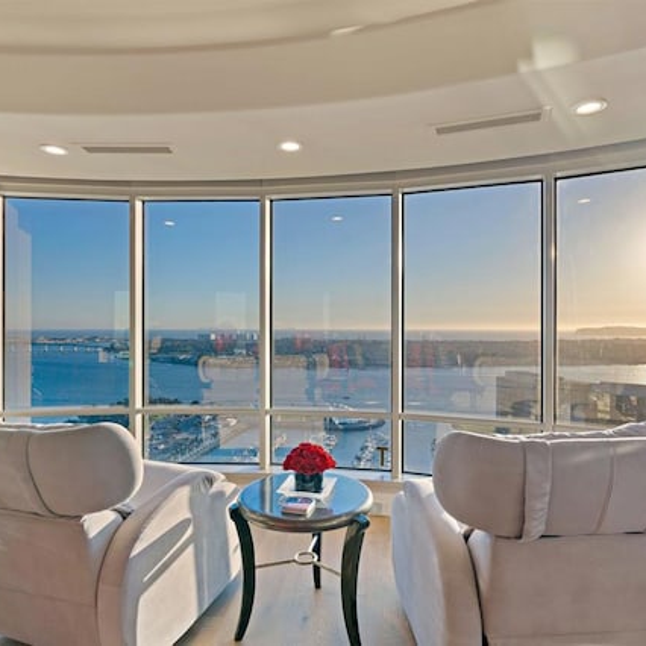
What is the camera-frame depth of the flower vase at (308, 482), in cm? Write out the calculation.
Opposite edges: (294, 482), (322, 482)
Real span parallel to the image plane ≈ 14.5 cm
Apparent span = 322 - 294 = 28 px
Focal length ≈ 470 px
Distance from the camera = focal length * real span / apparent span = 470 * 14.5 / 28 = 243.4 cm
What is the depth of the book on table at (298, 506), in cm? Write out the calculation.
Opposite edges: (281, 504), (316, 507)
Real span parallel to the image plane ≈ 16.6 cm
Apparent span = sqrt((316 - 281)^2 + (507 - 504)^2) = 35 px
Distance from the camera = focal length * real span / apparent span = 470 * 16.6 / 35 = 222.9 cm
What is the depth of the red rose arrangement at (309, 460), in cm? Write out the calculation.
Opposite edges: (282, 460), (336, 467)
Real span parallel to the image plane ≈ 27.3 cm
Apparent span = sqrt((336 - 282)^2 + (467 - 460)^2) = 54 px
Distance from the camera = focal length * real span / apparent span = 470 * 27.3 / 54 = 237.6 cm
